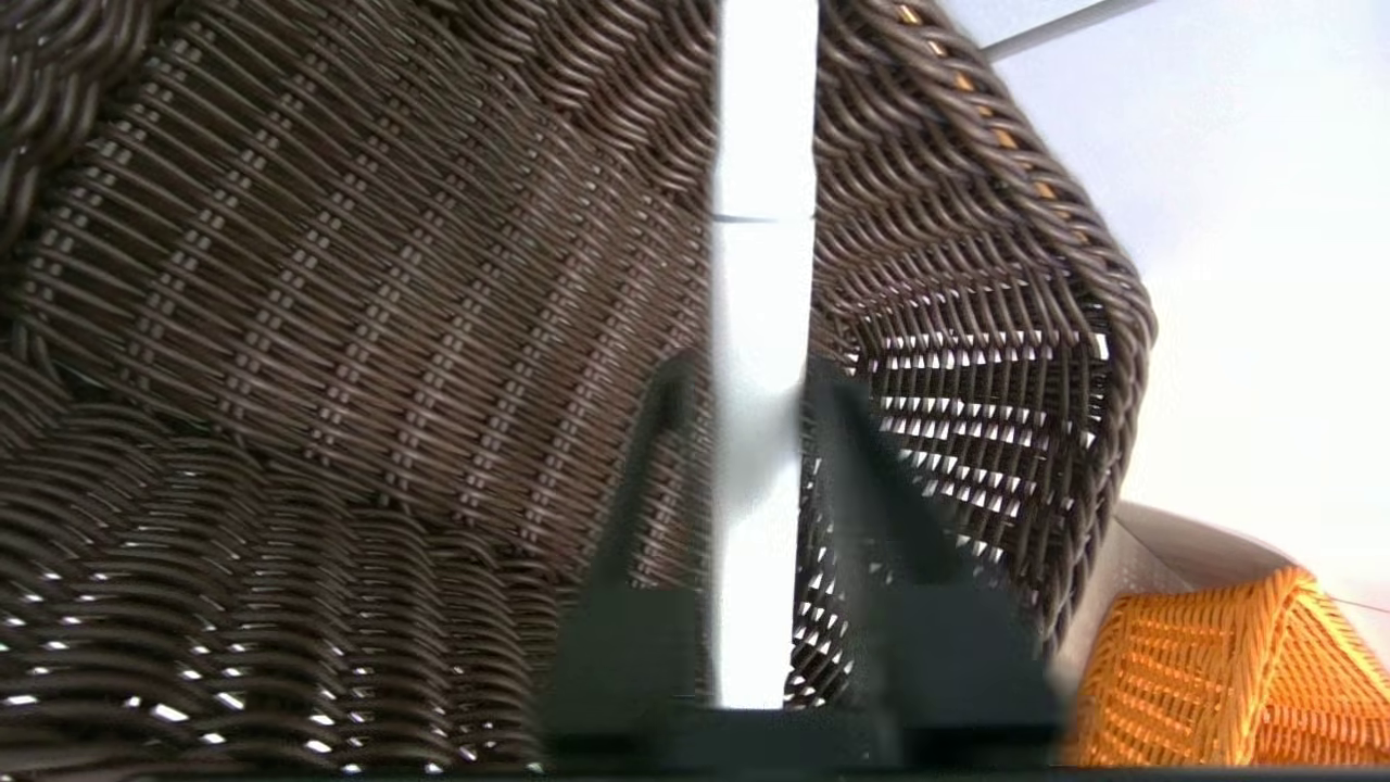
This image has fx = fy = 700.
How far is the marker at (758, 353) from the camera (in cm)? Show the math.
Physical span ~ 1.6 cm
Edges: (710, 352), (805, 355)
Apparent span = sqrt((805 - 710)**2 + (355 - 352)**2) = 95 px
Depth = focal length * physical span / apparent span = 700 * 1.6 / 95 = 11.8 cm
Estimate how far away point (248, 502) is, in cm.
15.4
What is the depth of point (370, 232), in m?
0.183
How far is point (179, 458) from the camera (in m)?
0.153
